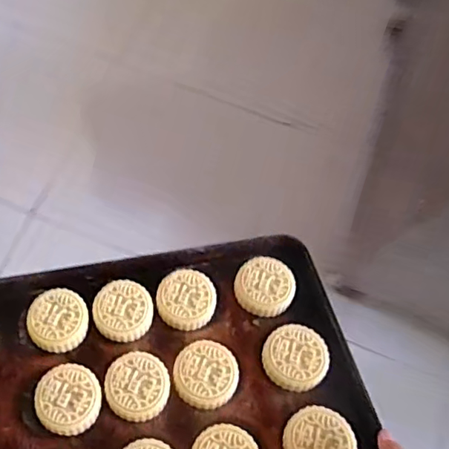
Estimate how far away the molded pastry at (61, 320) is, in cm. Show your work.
Opposite edges: (57, 287), (57, 353)
Physical span ≈ 7.9 cm
Apparent span = 353 − 287 = 66 px
Focal length ≈ 530 px
Depth = focal length × physical span ÷ apparent span = 530 × 7.9 ÷ 66 = 63.4 cm
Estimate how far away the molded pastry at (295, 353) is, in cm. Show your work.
Opposite edges: (261, 357), (330, 357)
Physical span ≈ 8.0 cm
Apparent span = 330 − 261 = 69 px
Depth = focal length × physical span ÷ apparent span = 530 × 8.0 ÷ 69 = 61.4 cm
